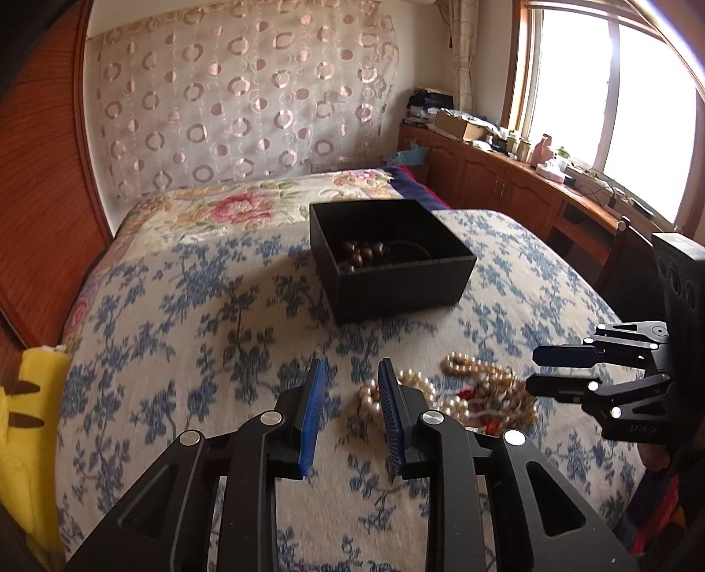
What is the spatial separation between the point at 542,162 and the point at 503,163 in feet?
0.839

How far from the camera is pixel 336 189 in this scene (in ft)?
3.907

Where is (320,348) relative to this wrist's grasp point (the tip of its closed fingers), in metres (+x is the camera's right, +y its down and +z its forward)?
(-0.025, 0.004, 0.081)

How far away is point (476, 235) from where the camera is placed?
0.374 meters

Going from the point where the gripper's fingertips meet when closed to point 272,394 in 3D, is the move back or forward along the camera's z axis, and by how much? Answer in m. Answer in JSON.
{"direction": "forward", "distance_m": 0.047}

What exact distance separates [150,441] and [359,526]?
6.00 inches

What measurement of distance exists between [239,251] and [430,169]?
6.181 feet

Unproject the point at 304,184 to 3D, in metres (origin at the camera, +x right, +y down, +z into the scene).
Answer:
(-0.230, -0.560, 1.216)

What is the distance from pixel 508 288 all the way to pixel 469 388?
0.157m

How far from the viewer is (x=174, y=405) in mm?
159

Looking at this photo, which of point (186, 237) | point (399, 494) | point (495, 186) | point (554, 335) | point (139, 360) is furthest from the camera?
point (495, 186)

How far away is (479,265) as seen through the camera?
0.313 meters

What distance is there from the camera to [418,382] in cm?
18.9

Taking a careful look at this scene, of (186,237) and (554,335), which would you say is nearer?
(554,335)

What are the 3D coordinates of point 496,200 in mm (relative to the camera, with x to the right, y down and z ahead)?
(842, -578, 1349)

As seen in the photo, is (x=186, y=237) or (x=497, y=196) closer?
(x=186, y=237)

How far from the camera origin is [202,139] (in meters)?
1.455

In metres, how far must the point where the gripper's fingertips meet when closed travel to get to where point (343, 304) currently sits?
0.087

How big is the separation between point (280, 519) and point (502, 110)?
7.477ft

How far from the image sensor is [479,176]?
4.622 ft

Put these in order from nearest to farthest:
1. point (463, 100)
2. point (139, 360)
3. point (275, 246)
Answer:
point (139, 360), point (275, 246), point (463, 100)

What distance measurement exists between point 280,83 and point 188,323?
6.479ft

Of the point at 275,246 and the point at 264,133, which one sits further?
the point at 264,133

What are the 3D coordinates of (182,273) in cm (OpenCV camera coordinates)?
(-19.6, -3.0, 26.9)

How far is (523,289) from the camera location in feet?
0.941

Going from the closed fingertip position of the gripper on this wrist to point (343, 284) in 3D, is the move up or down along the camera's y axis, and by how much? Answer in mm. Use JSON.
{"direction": "up", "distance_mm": 46}

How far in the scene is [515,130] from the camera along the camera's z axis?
1.431m
